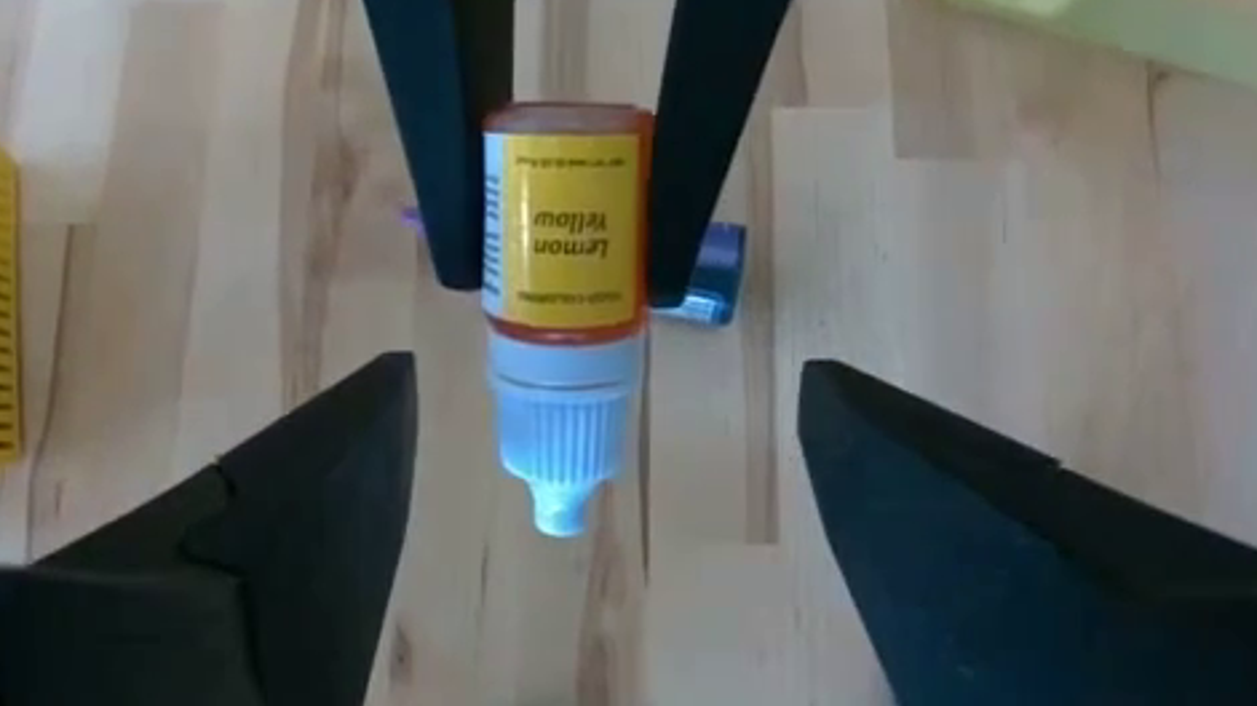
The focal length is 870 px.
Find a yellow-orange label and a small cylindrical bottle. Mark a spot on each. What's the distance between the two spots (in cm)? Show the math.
Yellow-orange label: at (562, 217), depth ≈ 8.6 cm
Small cylindrical bottle: at (562, 148), depth ≈ 8.5 cm
Difference across the image ≈ 0.7 cm
Depth difference = 8.6 − 8.5 = 0.1 cm
Total distance = √(difference across the image² + depth difference²) = √(0.7² + 0.1²) = 0.7 cm
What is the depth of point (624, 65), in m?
0.332
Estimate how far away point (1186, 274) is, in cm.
29.1
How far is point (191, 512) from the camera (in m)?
0.067
